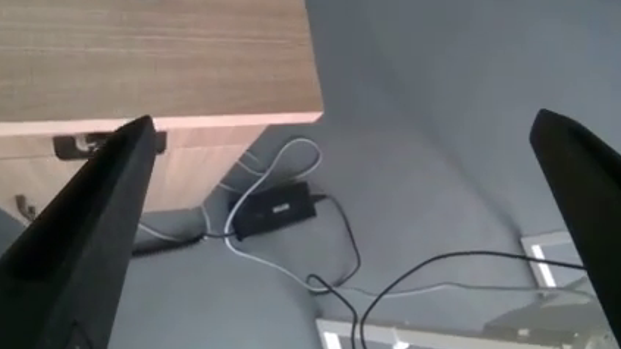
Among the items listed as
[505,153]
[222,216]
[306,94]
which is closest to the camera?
[306,94]

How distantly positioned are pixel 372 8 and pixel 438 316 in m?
0.96

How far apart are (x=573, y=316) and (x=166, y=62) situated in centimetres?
57.7

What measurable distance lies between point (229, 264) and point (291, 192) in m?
0.23

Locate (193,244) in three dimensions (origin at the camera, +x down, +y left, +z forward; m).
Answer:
(0.161, 0.274, 1.103)

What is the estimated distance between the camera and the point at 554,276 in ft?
4.90

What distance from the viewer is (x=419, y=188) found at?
4.649ft

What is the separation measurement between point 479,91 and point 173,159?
1302 mm

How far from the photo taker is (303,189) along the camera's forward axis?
1203 mm

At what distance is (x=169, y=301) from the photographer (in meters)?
1.06

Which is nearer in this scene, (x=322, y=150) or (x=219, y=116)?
(x=219, y=116)

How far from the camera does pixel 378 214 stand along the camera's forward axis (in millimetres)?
1337

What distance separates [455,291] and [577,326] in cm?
81.7

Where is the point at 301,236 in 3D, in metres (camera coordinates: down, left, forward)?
(0.158, 0.025, 1.225)

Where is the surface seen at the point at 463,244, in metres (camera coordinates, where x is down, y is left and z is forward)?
(0.206, -0.450, 1.425)

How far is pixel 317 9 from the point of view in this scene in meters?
1.44

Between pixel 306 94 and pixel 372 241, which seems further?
pixel 372 241

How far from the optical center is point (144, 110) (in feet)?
1.33

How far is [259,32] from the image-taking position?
0.46 metres

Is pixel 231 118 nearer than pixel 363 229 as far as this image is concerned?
Yes

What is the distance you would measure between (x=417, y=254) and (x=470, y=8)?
926 mm

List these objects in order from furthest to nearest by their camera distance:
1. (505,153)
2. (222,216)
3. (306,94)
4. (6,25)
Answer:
1. (505,153)
2. (222,216)
3. (306,94)
4. (6,25)

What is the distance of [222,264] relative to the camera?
1.13m
